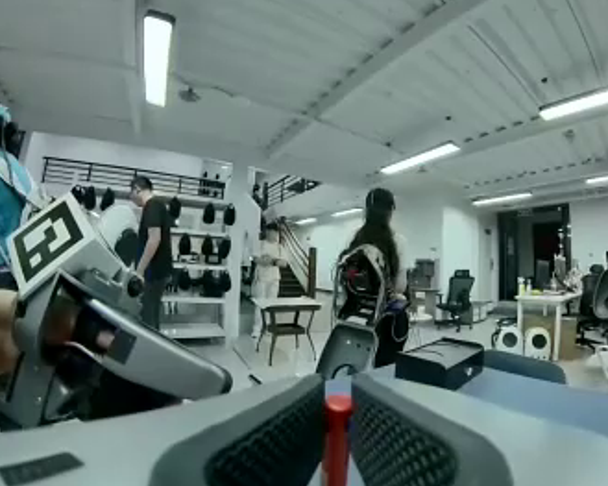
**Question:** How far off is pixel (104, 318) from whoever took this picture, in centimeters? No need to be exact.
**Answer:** 17 centimeters, roughly.

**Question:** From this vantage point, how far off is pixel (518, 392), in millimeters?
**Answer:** Estimated at 498 millimeters.

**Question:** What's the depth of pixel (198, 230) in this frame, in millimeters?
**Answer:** The depth is 3285 millimeters.

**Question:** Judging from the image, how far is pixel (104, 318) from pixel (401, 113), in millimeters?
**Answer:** Around 3286 millimeters.

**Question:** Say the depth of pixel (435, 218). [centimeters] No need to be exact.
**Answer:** Around 447 centimeters.

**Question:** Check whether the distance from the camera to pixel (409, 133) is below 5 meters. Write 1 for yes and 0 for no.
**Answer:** 1

